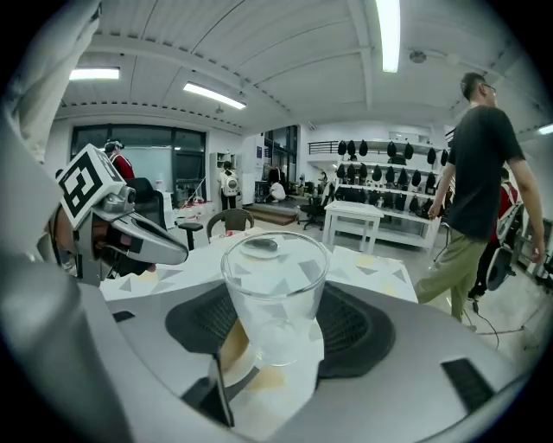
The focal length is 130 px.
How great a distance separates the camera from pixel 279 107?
250.5cm

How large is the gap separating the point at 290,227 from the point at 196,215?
7.852 feet

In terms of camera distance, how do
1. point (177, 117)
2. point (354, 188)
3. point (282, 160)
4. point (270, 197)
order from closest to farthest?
point (354, 188) < point (177, 117) < point (270, 197) < point (282, 160)

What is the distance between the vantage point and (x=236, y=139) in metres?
3.82

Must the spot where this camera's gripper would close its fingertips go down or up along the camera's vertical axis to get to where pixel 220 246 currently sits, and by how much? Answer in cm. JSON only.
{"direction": "down", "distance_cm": 6.5}

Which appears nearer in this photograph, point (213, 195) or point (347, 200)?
point (347, 200)

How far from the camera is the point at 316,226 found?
9.525 ft

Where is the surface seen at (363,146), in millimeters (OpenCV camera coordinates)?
(1388, -1143, 1759)

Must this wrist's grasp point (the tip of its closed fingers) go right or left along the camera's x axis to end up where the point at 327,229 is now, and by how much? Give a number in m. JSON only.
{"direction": "right", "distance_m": 0.556}

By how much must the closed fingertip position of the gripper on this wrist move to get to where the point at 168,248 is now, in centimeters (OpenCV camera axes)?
(-12.6, -1.4, 2.4)

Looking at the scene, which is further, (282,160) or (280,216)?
(282,160)

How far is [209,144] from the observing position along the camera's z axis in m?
3.19

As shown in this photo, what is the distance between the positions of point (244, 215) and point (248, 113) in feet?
10.07

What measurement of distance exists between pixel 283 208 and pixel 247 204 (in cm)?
125.0

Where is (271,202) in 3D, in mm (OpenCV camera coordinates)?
(-212, -520, 4506)

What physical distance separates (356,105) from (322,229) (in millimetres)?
2832

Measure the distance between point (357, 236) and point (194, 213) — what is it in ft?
12.28

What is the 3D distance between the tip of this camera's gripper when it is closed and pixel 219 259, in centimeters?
37.3

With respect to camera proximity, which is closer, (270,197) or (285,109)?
(285,109)

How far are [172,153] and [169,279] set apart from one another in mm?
3959

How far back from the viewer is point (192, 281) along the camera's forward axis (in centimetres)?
29.8

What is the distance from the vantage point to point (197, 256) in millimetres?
415

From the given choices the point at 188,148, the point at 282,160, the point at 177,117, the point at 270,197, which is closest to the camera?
the point at 177,117

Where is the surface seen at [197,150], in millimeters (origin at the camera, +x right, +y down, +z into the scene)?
(-2364, -1966, 3256)

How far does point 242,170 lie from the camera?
3.77m

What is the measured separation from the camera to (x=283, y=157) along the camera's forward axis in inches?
217.72

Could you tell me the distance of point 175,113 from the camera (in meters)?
2.18
